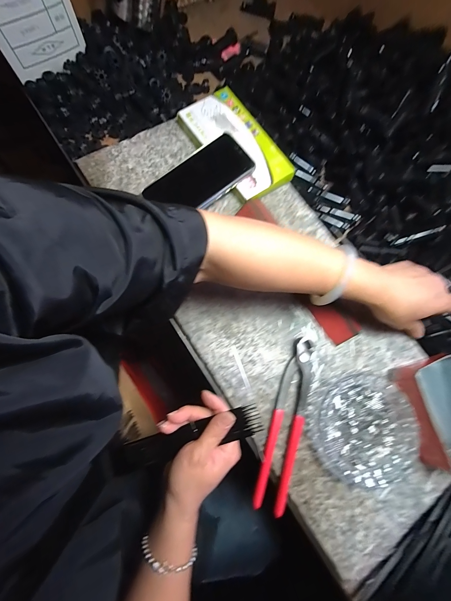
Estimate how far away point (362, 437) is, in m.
0.31
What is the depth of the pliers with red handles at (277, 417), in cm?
31.8
